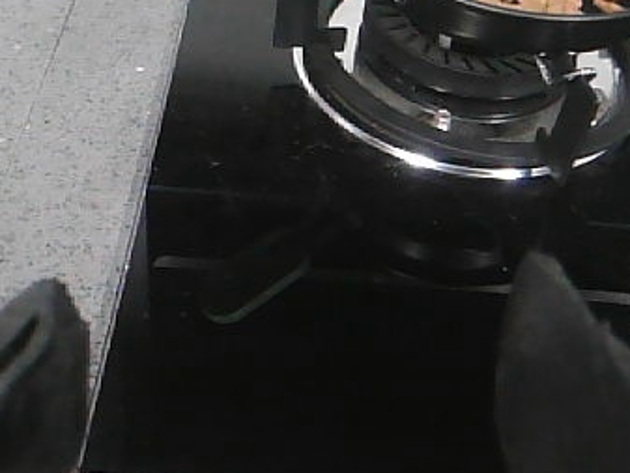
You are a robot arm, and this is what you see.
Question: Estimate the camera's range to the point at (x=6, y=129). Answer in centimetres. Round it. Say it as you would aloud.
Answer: forty-one centimetres

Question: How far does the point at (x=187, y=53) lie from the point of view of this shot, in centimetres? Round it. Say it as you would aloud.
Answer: forty-six centimetres

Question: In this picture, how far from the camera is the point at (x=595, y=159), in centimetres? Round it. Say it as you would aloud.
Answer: forty-three centimetres

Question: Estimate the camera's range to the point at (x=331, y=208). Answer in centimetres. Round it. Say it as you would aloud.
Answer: thirty-nine centimetres

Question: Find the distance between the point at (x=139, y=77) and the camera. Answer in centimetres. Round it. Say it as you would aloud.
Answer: forty-four centimetres

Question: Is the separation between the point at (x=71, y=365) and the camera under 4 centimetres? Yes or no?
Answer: no

